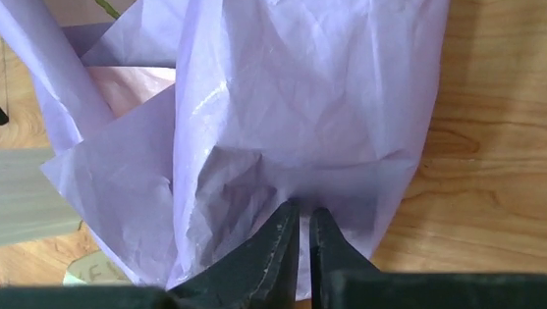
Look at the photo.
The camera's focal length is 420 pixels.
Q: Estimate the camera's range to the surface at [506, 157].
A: 13.6 cm from the camera.
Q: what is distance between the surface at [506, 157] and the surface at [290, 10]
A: About 9.0 cm apart.
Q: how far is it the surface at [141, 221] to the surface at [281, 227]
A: They're about 5.4 cm apart.
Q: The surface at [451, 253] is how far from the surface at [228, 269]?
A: I get 10.0 cm.
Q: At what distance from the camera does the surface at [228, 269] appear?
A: Somewhere near 8.8 cm.
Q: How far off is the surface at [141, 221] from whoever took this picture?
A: Close to 14.4 cm.
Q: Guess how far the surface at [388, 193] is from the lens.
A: Close to 13.6 cm.
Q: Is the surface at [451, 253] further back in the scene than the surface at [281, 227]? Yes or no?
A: yes
